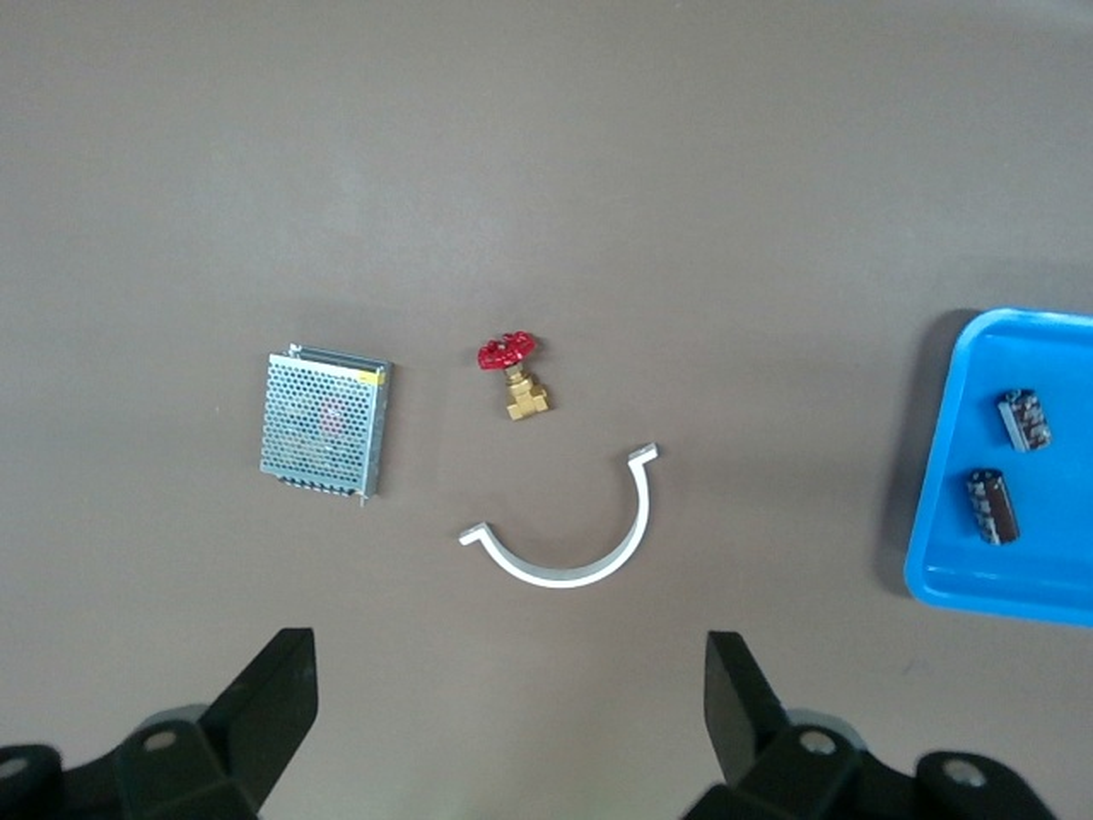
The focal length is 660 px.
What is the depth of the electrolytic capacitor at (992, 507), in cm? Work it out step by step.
Actual span ≈ 6.7 cm
Opposite edges: (981, 469), (1003, 543)
Apparent span = sqrt((1003 - 981)^2 + (543 - 469)^2) = 77 px
Distance from the camera = focal length * actual span / apparent span = 660 * 6.7 / 77 = 57.4 cm
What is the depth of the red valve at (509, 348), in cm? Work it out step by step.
Actual span ≈ 5.1 cm
Opposite edges: (479, 364), (532, 337)
Apparent span = sqrt((532 - 479)^2 + (364 - 337)^2) = 59 px
Distance from the camera = focal length * actual span / apparent span = 660 * 5.1 / 59 = 57.1 cm
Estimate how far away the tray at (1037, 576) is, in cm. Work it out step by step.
Actual span ≈ 26.7 cm
Opposite edges: (999, 310), (999, 614)
Apparent span = 614 - 310 = 304 px
Distance from the camera = focal length * actual span / apparent span = 660 * 26.7 / 304 = 58.0 cm
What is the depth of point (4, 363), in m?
0.644
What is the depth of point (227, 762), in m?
0.112
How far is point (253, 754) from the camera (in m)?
0.120
